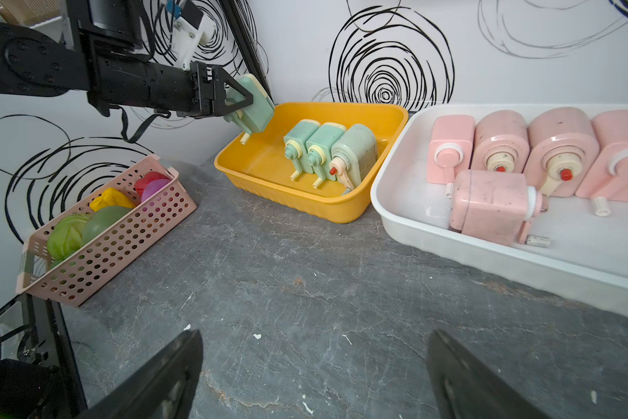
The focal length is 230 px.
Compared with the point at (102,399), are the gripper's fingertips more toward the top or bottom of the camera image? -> top
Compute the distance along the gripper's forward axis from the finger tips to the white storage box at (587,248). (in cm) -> 15.1
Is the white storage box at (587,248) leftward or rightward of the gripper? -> right
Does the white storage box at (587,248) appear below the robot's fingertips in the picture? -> no
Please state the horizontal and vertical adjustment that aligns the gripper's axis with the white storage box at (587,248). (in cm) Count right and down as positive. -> 29.9, 6.4
